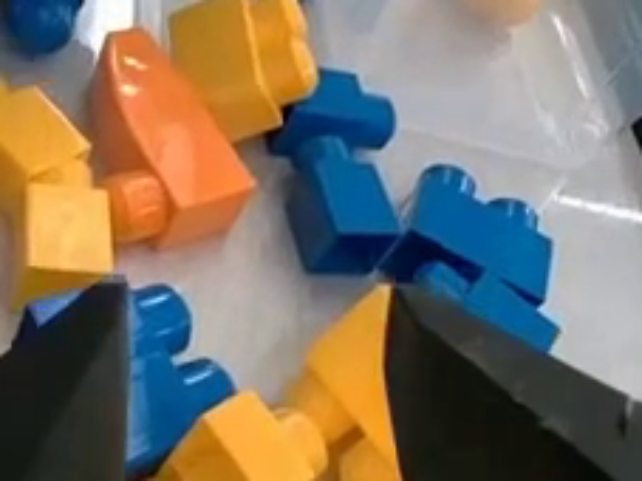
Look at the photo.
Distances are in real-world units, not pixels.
**Question:** Tell me how far it is between the spot at 60,298 and the spot at 74,403. No need to be exact.
**Answer:** approximately 240 mm

**Question:** Measure how far the spot at 617,287 and the spot at 131,1 are from each other. No need to be exact.
**Answer:** approximately 281 mm

**Question:** So how far away from us is the spot at 125,55 in this picture? No need to be exact.
**Answer:** approximately 385 mm

**Question:** For this image, is the camera closer to the spot at 617,287 or not, when compared with the spot at 74,403? (Y/N)
**Answer:** N

**Question:** How far does the camera sit from the spot at 199,355? No need to be exact.
**Answer:** approximately 350 mm

